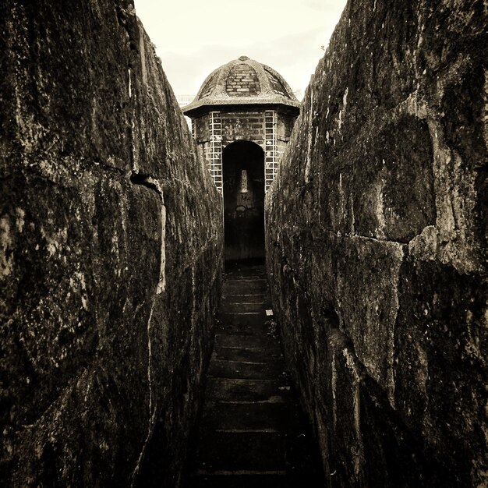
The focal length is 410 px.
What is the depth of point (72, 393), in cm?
167.5
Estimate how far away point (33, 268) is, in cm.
162.4
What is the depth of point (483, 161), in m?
1.61
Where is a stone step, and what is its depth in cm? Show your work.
Location: (249, 416)
Edges: (202, 418), (291, 415)
Span in the image = √((291 - 202)² + (418 - 415)²) = 89 px
Physical span ≈ 57.9 cm
Depth = focal length × physical span / span in the image = 410 × 57.9 / 89 = 266.7 cm
